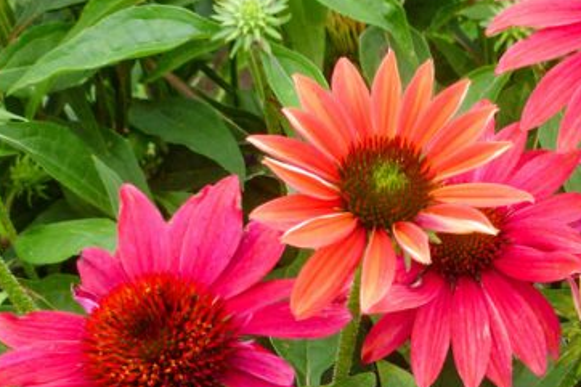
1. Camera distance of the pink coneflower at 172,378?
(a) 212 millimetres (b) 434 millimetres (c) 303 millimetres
b
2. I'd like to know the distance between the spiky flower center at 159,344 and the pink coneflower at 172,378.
10 millimetres
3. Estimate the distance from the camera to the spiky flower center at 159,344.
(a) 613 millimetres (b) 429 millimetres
b
